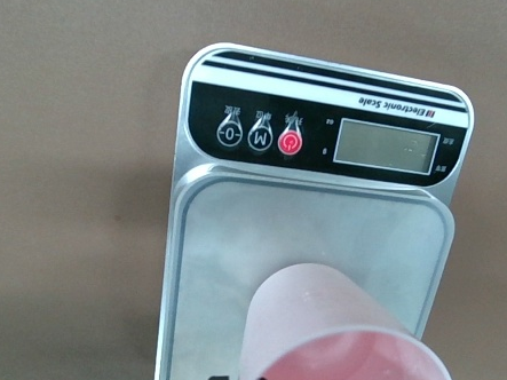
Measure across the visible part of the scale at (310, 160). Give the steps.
Physical size ≈ 14.4 cm
Edge pixels: (169, 229), (445, 259)
Apparent size = √((445 - 169)² + (259 - 229)²) = 278 px
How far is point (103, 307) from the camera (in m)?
0.245
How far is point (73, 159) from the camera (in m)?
0.213
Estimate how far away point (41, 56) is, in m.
0.194
